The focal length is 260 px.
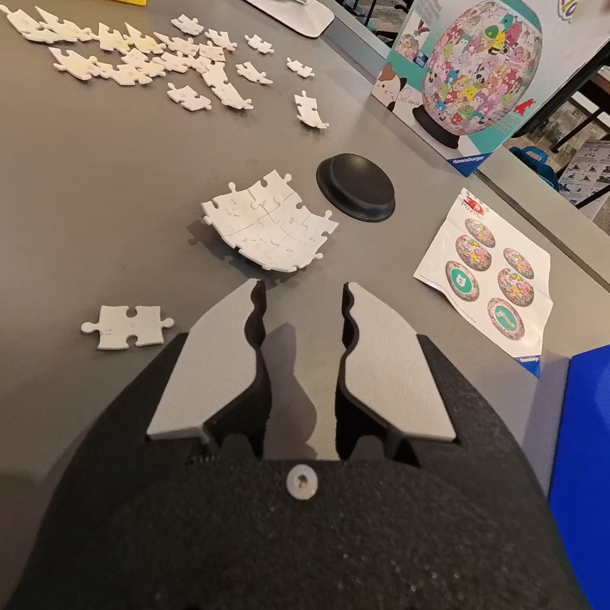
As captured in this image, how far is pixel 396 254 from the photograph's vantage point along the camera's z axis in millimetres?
247

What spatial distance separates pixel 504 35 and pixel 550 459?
41.5 centimetres

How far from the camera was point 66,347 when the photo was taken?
13.1 cm

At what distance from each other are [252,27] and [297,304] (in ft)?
1.37

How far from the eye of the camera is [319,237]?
0.20 metres

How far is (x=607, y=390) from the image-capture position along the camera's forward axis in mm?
206

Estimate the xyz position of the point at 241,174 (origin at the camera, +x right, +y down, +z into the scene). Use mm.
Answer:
(-56, -116, 226)

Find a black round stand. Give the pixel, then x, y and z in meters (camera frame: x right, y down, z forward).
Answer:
(356, 191), at (0.050, -0.109, 0.247)

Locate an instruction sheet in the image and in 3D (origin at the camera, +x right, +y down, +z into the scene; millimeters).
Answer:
[488,280], at (197, -26, 275)

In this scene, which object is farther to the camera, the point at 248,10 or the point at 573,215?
the point at 573,215

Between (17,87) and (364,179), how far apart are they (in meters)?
0.28

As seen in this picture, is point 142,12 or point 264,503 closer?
point 264,503

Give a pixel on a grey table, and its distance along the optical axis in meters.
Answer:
(99,185), 0.177 meters

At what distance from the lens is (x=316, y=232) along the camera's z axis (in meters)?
0.21

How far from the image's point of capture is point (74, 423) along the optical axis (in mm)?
120

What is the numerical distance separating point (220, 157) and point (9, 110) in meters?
0.14

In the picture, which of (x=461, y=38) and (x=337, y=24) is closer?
(x=461, y=38)

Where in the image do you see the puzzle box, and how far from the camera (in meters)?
[478, 76], 0.302 meters

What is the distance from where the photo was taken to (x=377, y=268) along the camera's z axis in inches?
9.06

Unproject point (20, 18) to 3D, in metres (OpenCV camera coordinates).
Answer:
(-0.238, -0.240, 0.214)

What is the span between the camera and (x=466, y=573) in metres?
0.04
